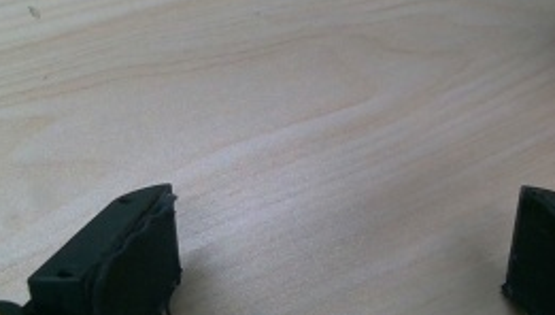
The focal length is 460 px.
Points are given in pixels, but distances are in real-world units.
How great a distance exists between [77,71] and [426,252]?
0.11 m

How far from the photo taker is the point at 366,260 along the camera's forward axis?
104mm

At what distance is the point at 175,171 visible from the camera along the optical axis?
12.1 centimetres

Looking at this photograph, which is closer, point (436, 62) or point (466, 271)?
point (466, 271)

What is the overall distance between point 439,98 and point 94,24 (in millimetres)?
108

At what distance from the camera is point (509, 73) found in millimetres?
133

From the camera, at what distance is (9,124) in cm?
13.1

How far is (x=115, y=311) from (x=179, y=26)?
0.345 feet

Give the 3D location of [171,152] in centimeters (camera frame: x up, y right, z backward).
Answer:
(0.1, -2.8, -12.4)

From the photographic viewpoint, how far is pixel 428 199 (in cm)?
11.2

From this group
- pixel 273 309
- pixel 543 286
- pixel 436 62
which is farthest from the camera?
pixel 436 62

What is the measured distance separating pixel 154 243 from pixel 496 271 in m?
0.08

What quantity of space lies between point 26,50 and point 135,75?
0.04 meters

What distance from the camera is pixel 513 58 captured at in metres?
0.14

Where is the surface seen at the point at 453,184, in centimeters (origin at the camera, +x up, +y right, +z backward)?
(-0.7, 4.5, -11.4)

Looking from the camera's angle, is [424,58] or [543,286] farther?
[424,58]

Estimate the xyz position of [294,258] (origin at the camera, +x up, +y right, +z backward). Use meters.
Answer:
(-0.024, 0.004, -0.106)

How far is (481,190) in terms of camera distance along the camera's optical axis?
113mm

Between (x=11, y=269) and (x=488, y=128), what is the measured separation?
0.407 feet

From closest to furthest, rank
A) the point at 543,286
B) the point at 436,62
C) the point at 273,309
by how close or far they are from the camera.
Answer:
the point at 543,286
the point at 273,309
the point at 436,62

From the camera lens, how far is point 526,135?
0.12 m

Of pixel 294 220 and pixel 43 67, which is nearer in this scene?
pixel 294 220

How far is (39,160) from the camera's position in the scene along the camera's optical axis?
0.12 meters
